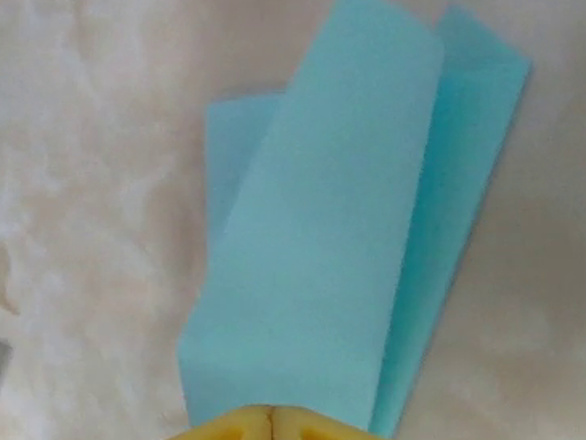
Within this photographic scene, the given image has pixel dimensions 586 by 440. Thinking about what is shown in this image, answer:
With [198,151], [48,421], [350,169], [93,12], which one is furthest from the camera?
[48,421]

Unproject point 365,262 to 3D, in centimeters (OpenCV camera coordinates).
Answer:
(1.3, 0.8, 11.6)

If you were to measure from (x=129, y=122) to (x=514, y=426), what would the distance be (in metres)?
0.125

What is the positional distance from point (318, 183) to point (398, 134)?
1.7 centimetres

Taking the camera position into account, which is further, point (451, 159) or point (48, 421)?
point (48, 421)

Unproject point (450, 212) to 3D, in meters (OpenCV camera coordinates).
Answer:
(0.029, -0.001, 0.120)

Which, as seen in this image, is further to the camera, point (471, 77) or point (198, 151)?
point (198, 151)

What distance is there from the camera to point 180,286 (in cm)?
16.8

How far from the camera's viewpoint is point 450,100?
11.8 cm

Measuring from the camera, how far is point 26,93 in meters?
0.213

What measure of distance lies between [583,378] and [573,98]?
4.6 centimetres

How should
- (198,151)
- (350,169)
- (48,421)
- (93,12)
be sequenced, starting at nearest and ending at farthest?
(350,169), (198,151), (93,12), (48,421)

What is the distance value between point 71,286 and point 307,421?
136 millimetres

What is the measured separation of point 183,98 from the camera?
0.164 m

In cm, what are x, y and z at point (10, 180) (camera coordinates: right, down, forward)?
(-10.2, -1.4, 22.2)

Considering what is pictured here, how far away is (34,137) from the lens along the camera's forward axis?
211mm

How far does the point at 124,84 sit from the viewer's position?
17.9cm

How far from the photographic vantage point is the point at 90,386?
7.70 inches

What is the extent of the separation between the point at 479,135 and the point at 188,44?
0.271 ft

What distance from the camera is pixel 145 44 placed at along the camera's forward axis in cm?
17.3

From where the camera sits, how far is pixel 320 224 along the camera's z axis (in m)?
0.115
